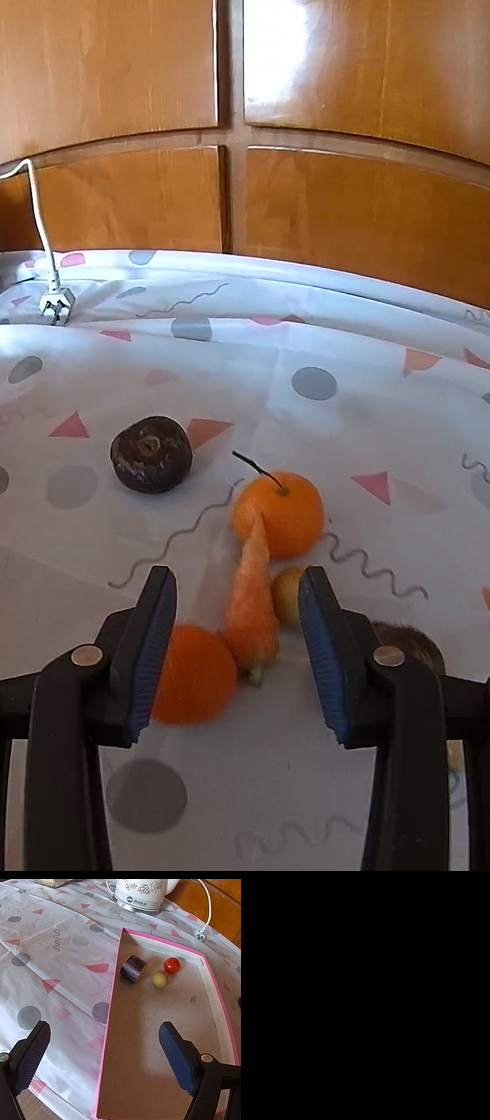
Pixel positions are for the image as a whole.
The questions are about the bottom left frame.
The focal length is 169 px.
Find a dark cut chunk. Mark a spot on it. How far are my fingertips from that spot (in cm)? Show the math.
Where the fingertips would meet: at (103, 1021), depth ≈ 13.1 cm
Dark cut chunk: at (133, 969), depth ≈ 22.7 cm
Ahead = object depth - fingertip depth = 22.7 - 13.1 = 9.6 cm
Right of the fingertips ≈ 4.0 cm
Down from the fingertips ≈ -4.6 cm
Straight-line distance = sqrt(ahead^2 + right^2 + down^2) = sqrt(9.6^2 + 4.0^2 + (-4.6)^2) = 11.4 cm
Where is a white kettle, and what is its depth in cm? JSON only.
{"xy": [140, 881], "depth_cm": 37.6}
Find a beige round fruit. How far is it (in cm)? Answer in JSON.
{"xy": [160, 978], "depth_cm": 23.8}
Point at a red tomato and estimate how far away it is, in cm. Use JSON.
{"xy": [172, 966], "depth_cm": 26.8}
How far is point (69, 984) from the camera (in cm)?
22.4
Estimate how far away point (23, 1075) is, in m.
0.065
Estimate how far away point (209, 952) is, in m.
0.358
